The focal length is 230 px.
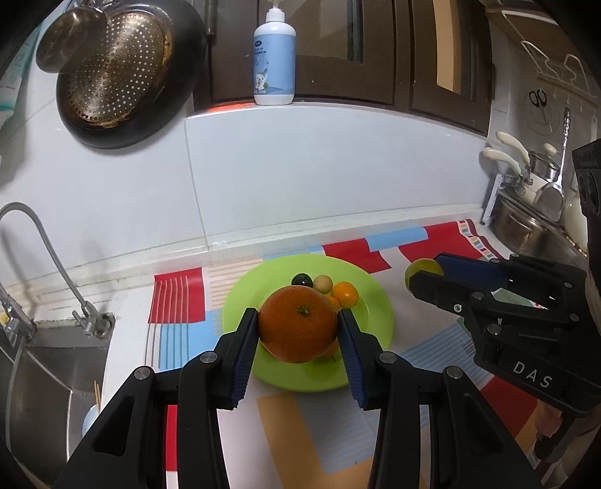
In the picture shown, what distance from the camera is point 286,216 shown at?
0.367m

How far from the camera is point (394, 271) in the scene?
36.9 cm

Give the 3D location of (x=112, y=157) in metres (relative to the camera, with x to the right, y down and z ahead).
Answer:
(-0.257, -0.135, 0.222)

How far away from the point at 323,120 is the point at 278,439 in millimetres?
394

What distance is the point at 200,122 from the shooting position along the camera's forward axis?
24.3 centimetres

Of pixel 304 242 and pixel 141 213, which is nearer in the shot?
pixel 141 213

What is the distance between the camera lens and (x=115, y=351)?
0.232 metres

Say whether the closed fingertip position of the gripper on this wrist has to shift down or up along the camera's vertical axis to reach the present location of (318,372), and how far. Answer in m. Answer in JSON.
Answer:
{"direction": "down", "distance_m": 0.090}

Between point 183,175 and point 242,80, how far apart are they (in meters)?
0.175

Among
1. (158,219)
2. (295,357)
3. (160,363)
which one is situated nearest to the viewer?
(295,357)

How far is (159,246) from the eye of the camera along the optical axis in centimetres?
32.8

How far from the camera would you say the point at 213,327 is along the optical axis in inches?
11.04

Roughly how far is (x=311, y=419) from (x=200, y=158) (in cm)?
33.9

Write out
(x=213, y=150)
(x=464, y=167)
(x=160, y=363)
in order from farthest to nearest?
(x=464, y=167) → (x=213, y=150) → (x=160, y=363)

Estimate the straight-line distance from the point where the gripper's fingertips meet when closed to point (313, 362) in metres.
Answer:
0.136

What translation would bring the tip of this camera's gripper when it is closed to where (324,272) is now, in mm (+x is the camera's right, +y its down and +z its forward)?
(41, -9, 216)

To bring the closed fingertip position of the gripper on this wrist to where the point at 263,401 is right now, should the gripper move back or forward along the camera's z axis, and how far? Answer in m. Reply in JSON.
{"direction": "forward", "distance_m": 0.075}

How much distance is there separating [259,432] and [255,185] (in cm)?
31.3

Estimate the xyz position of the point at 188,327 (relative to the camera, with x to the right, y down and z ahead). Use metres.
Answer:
(-0.148, 0.097, 0.277)

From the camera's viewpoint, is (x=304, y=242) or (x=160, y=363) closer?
(x=160, y=363)

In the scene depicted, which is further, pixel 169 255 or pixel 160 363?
pixel 169 255

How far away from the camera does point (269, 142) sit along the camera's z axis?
289 millimetres

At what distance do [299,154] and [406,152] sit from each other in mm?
202

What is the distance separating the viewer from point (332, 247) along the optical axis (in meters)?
0.396

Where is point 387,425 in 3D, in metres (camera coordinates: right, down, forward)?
(0.024, 0.046, 0.046)

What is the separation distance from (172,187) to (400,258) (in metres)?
0.397

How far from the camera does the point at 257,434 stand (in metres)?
0.175
